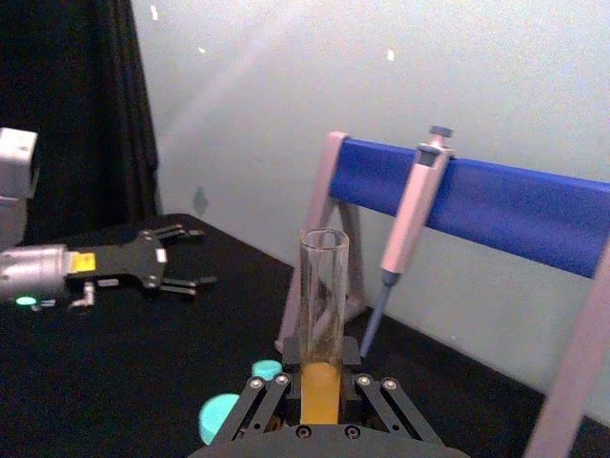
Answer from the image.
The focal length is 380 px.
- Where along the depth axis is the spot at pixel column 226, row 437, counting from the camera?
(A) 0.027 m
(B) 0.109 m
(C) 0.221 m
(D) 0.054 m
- (B) 0.109 m
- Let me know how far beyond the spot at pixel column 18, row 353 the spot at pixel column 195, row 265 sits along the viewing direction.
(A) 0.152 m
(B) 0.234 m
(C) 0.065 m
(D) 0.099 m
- (B) 0.234 m
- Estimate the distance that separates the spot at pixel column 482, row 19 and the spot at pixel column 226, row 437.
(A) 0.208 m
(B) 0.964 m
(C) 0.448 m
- (C) 0.448 m
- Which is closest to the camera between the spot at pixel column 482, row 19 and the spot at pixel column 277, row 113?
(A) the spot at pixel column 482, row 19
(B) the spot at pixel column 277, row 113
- (A) the spot at pixel column 482, row 19
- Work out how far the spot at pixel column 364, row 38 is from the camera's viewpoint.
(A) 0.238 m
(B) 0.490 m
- (B) 0.490 m
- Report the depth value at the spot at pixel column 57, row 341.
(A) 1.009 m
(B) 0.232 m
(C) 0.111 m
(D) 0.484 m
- (D) 0.484 m
